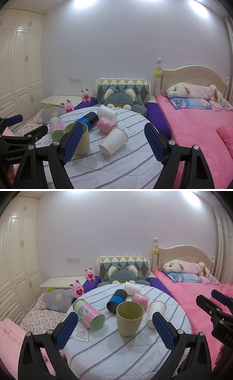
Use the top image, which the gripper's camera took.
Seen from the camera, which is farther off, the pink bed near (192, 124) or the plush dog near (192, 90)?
The plush dog
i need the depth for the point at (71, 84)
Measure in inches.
Roughly 59.9 in
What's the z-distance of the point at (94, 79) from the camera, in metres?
Roughly 1.412 m
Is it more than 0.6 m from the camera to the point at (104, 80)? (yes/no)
Yes
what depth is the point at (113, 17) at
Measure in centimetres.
Roughly 105.2 cm
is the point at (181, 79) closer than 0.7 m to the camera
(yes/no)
No
